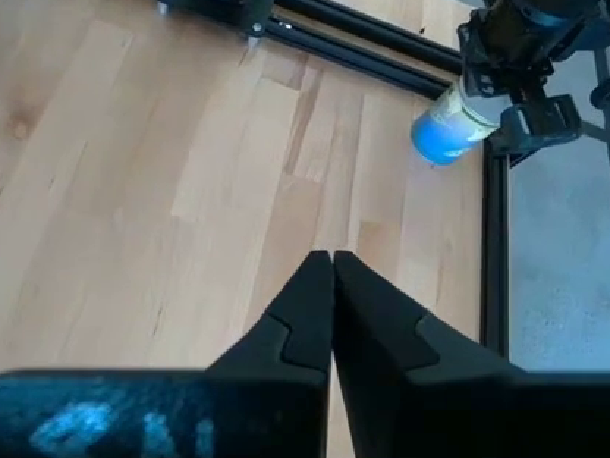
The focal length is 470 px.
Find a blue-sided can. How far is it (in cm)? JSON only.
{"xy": [461, 118], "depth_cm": 48.4}
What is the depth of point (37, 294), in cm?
38.7
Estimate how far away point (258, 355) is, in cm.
6.1
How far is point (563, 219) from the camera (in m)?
1.706
